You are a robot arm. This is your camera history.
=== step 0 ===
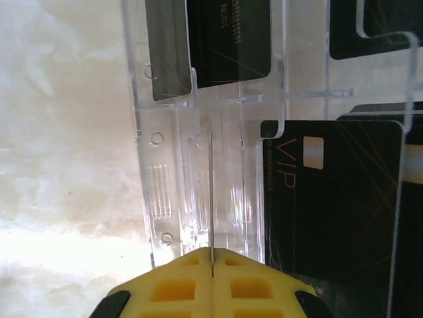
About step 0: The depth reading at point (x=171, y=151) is six inches.
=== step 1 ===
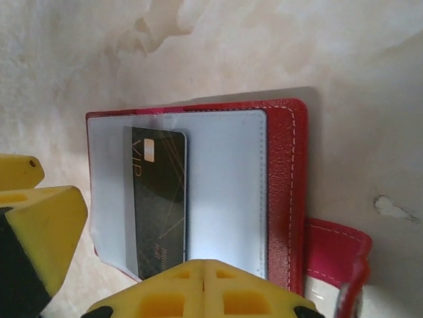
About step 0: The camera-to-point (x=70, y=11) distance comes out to five inches.
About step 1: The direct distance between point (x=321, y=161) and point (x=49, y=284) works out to four inches.
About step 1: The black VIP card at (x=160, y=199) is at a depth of six inches.
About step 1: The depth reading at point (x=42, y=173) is seven inches.
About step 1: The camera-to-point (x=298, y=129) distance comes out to four inches.
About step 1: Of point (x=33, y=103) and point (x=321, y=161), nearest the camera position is point (x=321, y=161).
